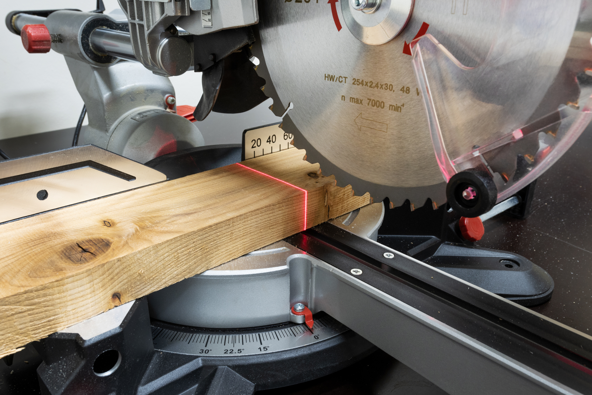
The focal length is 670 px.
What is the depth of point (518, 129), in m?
0.327
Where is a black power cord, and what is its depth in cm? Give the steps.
Pixel: (78, 126)
Endpoints: (73, 146), (85, 104)
Size in the image = sqrt((85 - 73)**2 + (146 - 104)**2) = 44 px
Actual size ~ 4.9 cm
Depth = focal length * actual size / size in the image = 670 * 4.9 / 44 = 74.6 cm
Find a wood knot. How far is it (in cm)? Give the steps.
Pixel: (86, 249)
Endpoints: (63, 255), (111, 243)
Size in the image = sqrt((111 - 63)**2 + (255 - 243)**2) = 49 px
Actual size ~ 2.7 cm
Depth = focal length * actual size / size in the image = 670 * 2.7 / 49 = 36.9 cm
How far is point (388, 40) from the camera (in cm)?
34.4
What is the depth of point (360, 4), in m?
0.341
